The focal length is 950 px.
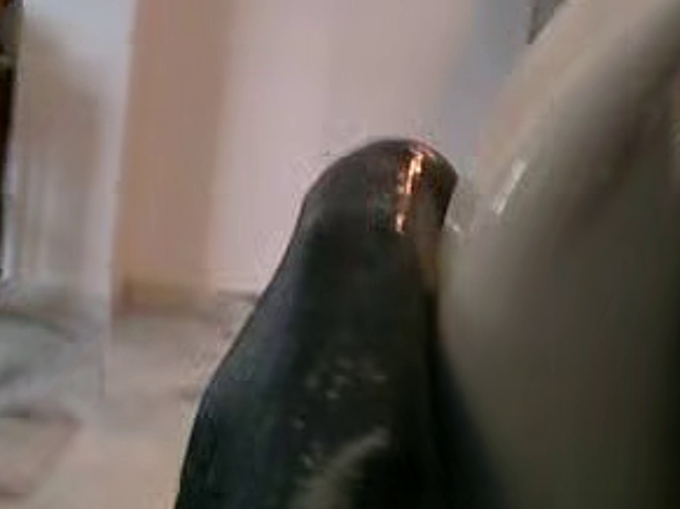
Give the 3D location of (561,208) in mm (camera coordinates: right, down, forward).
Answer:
(14, -3, 61)

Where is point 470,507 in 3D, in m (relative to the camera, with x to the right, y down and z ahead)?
(0.009, 0.018, 0.068)

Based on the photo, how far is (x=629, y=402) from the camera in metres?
0.06

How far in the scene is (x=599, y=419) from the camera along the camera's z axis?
0.211 feet

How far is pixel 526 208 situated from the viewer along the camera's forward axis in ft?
0.20

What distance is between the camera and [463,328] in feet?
0.21

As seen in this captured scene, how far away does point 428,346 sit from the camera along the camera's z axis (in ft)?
0.22

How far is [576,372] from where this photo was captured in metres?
0.06

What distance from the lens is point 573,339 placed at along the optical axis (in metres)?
0.06

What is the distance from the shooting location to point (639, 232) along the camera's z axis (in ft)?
0.20

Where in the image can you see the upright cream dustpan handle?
[636,297]
